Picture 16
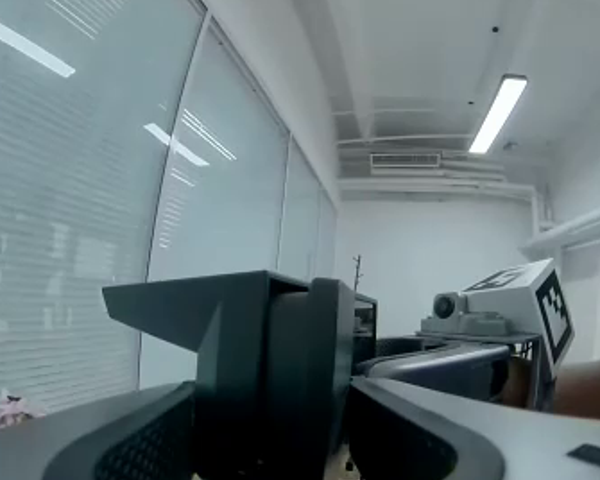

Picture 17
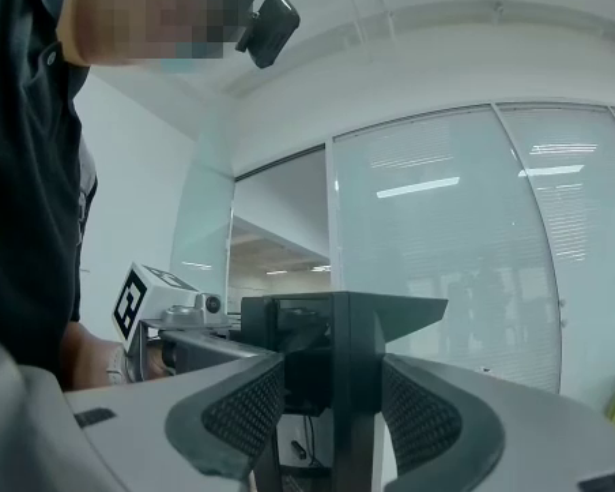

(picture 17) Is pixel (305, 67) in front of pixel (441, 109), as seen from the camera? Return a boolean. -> False
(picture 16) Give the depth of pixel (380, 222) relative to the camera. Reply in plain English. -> Pixel (380, 222) is at a depth of 12.5 feet.
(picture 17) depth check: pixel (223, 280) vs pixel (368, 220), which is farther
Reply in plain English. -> Between pixel (223, 280) and pixel (368, 220), the one lying at greater depth is pixel (223, 280).
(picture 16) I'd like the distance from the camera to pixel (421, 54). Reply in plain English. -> By my estimate, pixel (421, 54) is 7.1 feet from the camera.
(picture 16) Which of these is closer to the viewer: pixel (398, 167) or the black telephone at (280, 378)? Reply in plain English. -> Between the black telephone at (280, 378) and pixel (398, 167), the nearer to the camera turns out to be the black telephone at (280, 378).
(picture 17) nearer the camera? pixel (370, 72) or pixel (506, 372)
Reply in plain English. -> Of pixel (370, 72) and pixel (506, 372), nearest the camera position is pixel (506, 372).
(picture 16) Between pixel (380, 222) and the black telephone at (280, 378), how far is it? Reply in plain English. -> The black telephone at (280, 378) and pixel (380, 222) sit about 12.8 feet from each other.
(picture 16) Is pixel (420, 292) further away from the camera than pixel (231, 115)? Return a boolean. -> True
